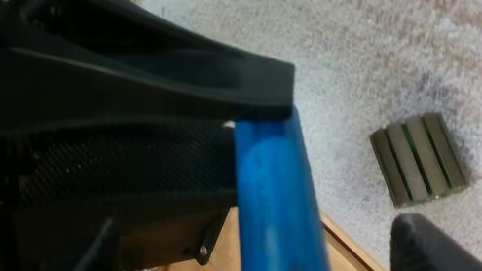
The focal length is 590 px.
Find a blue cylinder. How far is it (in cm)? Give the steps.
Pixel: (283, 255)
Edge pixels: (240, 225), (317, 210)
Apparent span = sqrt((317 - 240)^2 + (225 - 210)^2) = 78 px
Actual span ≈ 1.7 cm
Depth = focal length * actual span / apparent span = 590 * 1.7 / 78 = 12.9 cm
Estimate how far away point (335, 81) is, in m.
0.382
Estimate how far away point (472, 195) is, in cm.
31.3
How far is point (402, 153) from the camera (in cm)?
30.5
